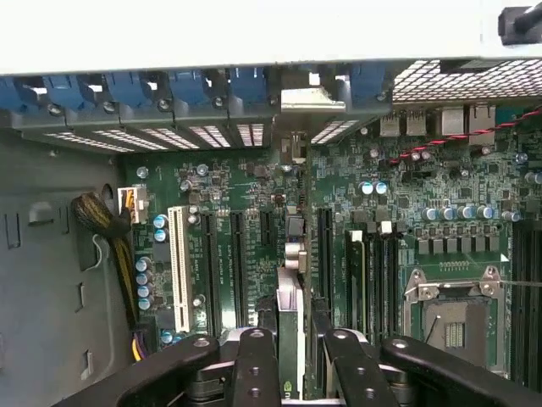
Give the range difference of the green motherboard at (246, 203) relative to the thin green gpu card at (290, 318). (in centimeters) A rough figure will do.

approximately 10 centimetres

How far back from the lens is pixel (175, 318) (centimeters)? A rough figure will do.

approximately 22 centimetres

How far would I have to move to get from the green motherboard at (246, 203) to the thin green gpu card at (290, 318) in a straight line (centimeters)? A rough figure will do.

approximately 12 centimetres

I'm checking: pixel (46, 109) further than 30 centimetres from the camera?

no

